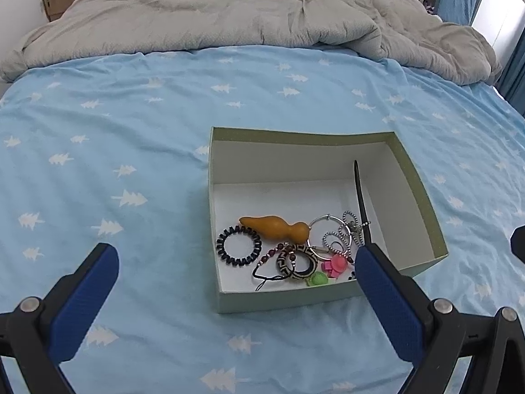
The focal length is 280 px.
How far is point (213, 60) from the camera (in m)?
0.581
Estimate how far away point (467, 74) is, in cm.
64.0
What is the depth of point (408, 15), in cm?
84.9
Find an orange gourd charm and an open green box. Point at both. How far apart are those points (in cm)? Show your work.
Orange gourd charm: at (274, 227), depth ≈ 32.8 cm
Open green box: at (418, 186), depth ≈ 28.0 cm
Difference in the image plane ≈ 17.6 cm
Depth difference = 32.8 - 28.0 = 4.8 cm
Distance = √(difference in the image plane² + depth difference²) = √(17.6² + 4.8²) = 18.2 cm
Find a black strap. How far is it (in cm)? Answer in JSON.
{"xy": [360, 197], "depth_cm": 34.0}
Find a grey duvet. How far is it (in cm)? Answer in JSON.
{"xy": [240, 10], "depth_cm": 66.1}
